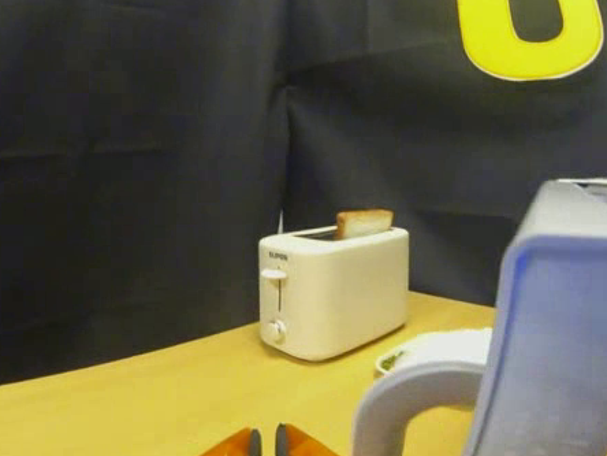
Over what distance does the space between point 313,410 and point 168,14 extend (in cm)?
86.2

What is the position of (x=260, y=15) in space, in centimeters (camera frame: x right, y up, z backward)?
(-9.2, 57.1, -93.9)

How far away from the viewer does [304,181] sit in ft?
3.394

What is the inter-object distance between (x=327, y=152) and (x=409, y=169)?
213 millimetres

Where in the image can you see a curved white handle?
[408, 400]

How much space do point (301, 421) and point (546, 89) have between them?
66.5 centimetres

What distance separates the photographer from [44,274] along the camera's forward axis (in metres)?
0.702

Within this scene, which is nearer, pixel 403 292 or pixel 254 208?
pixel 403 292

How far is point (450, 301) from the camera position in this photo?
780 millimetres

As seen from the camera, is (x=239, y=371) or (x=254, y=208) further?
(x=254, y=208)

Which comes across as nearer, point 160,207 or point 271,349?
point 271,349

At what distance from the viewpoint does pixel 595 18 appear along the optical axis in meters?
0.534

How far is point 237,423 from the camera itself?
394mm

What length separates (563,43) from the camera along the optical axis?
588 mm

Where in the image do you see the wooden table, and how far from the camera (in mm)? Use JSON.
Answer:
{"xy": [127, 427], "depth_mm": 372}

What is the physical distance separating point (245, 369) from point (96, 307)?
0.405 m

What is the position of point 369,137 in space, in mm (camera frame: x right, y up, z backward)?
(137, 213, -898)

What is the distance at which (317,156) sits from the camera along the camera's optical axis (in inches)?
39.26

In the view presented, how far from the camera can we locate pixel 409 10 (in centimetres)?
79.7

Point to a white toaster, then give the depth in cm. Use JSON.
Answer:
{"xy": [332, 290], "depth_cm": 51.3}
